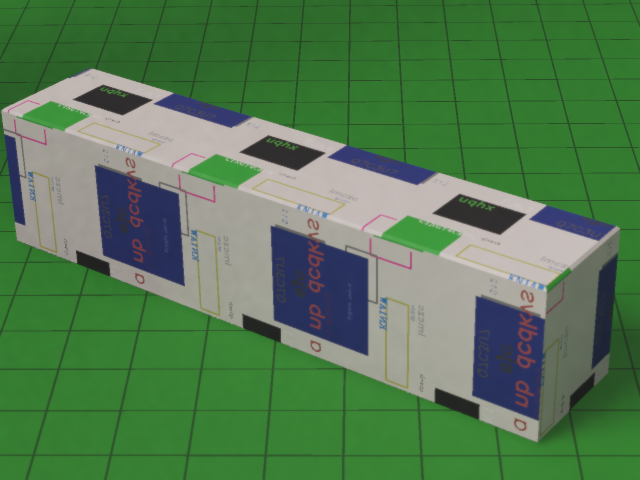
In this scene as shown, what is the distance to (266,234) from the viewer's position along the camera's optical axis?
445mm

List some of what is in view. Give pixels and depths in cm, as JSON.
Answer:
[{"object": "box", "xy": [320, 246], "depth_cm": 43.4}]

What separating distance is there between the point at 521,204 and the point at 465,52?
22.2 centimetres

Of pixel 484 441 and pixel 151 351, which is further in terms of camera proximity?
pixel 151 351

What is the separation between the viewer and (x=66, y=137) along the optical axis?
479 millimetres

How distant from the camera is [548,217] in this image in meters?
0.426

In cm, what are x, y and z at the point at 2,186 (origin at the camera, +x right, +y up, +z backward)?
(-10.7, 1.8, -54.9)

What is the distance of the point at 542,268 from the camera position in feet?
1.322

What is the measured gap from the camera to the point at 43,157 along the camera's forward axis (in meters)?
0.489

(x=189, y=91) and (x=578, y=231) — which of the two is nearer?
(x=578, y=231)

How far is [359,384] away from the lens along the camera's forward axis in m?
0.442

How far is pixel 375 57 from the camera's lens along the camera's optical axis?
64.2cm

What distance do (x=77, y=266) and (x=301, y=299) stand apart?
88 millimetres

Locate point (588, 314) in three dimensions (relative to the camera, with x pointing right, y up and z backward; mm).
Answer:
(70, -19, -421)

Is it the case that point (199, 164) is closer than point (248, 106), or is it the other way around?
point (199, 164)

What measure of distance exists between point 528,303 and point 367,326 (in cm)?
5.4

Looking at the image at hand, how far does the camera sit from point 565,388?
42.2cm

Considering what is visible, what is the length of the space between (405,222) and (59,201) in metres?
0.123
